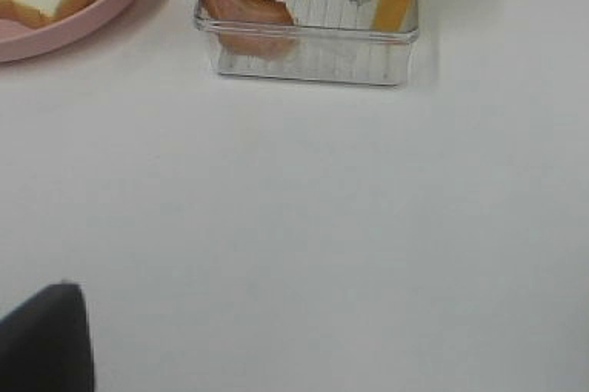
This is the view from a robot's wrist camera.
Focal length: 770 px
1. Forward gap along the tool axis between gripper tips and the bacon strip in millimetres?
355
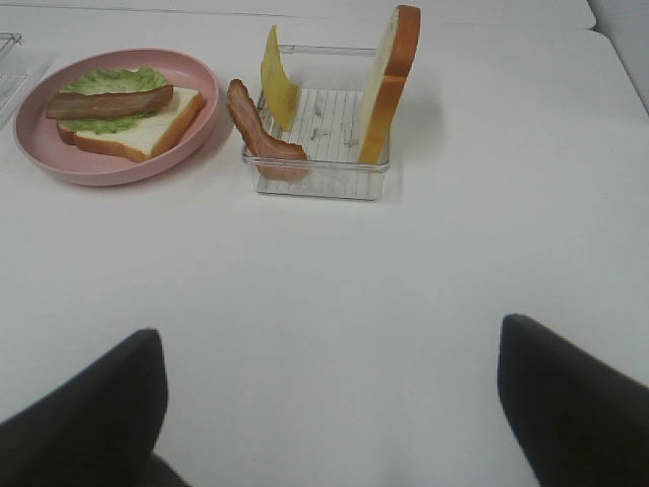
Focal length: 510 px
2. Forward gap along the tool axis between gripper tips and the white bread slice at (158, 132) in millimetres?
410
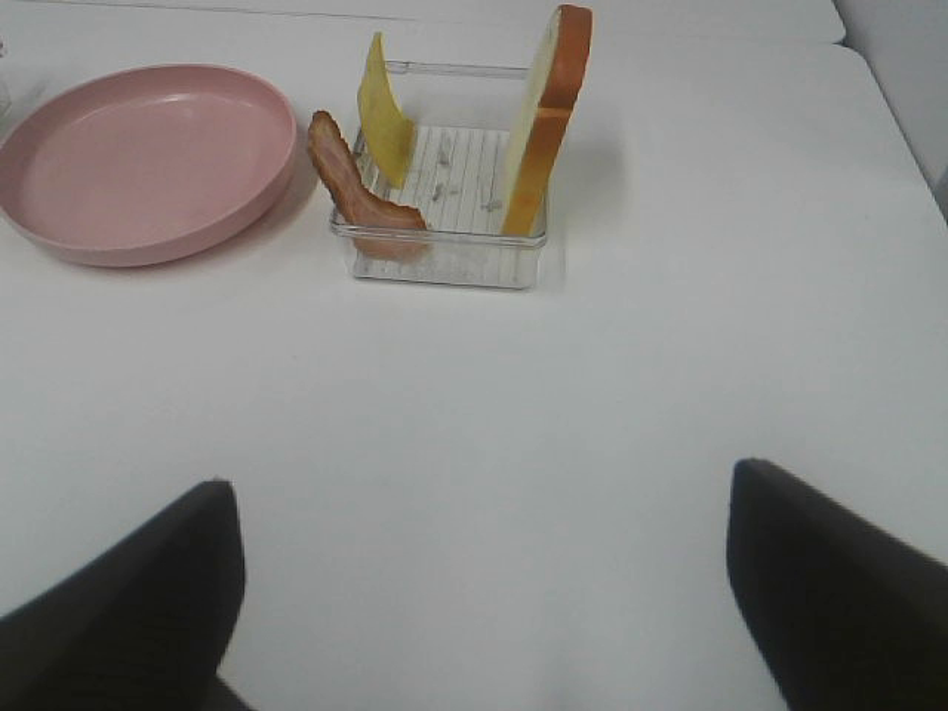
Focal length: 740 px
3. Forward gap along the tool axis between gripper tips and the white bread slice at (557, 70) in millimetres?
340
